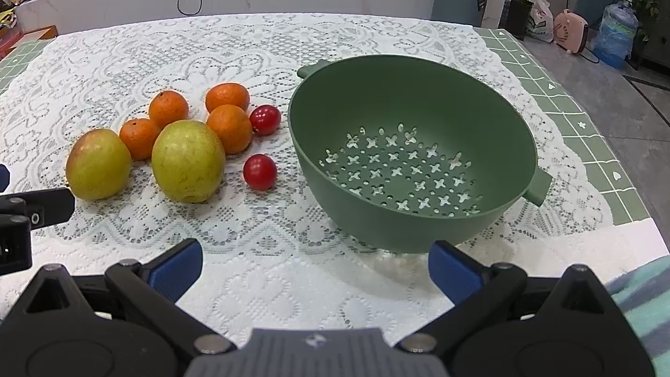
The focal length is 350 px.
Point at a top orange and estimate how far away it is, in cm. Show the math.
Position in the image: (234, 94)
Endpoints: (205, 98), (249, 96)
Apparent span = sqrt((249 - 205)**2 + (98 - 96)**2) = 44 px
Actual span ~ 4.7 cm
Depth = focal length * actual span / apparent span = 350 * 4.7 / 44 = 37.4 cm
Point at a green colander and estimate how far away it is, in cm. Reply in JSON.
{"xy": [411, 153], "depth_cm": 35.0}
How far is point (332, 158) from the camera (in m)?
0.334
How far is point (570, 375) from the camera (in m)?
0.039
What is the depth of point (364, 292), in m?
0.242
